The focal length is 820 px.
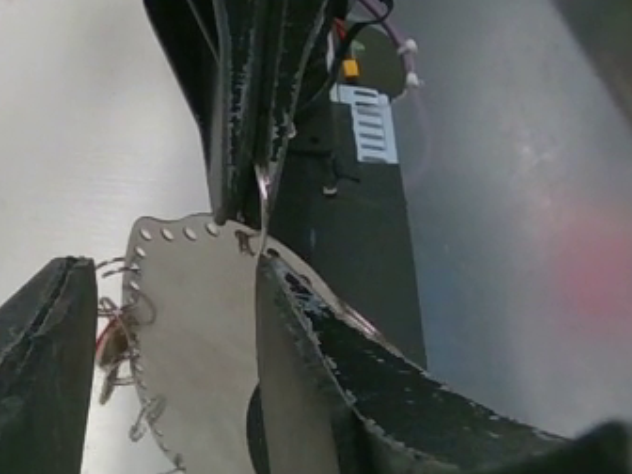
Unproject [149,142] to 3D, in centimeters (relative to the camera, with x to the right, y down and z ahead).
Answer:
(-11.5, -6.5, 54.9)

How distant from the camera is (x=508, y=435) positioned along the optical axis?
78 mm

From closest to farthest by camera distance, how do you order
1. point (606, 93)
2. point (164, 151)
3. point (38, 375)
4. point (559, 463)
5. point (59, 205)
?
1. point (559, 463)
2. point (38, 375)
3. point (59, 205)
4. point (164, 151)
5. point (606, 93)

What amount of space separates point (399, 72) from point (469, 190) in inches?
4.38

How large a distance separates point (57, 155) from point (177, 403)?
13.20 inches

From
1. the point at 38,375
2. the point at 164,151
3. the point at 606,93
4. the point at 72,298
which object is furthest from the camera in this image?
the point at 606,93

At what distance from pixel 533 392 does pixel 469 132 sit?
20.0 centimetres

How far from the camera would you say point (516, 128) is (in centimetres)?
63.9

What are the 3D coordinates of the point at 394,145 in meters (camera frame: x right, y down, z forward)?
(0.053, -0.066, 0.601)

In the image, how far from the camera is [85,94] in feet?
1.832

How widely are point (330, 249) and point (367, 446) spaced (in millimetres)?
466

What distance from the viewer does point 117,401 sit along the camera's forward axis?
45.0cm

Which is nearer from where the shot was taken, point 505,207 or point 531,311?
point 531,311

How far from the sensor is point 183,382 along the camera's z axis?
0.233m

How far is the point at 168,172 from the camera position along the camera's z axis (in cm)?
54.0

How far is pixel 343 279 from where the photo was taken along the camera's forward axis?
0.525 meters

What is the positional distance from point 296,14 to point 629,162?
20.45 inches

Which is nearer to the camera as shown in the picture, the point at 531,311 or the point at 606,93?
the point at 531,311

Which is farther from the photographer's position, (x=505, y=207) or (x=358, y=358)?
(x=505, y=207)

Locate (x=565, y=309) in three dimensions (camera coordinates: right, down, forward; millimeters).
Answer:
(156, 45, 560)

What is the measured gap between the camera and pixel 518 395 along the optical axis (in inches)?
20.23

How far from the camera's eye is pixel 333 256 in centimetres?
53.2

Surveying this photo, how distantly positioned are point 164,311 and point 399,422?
6.01 inches
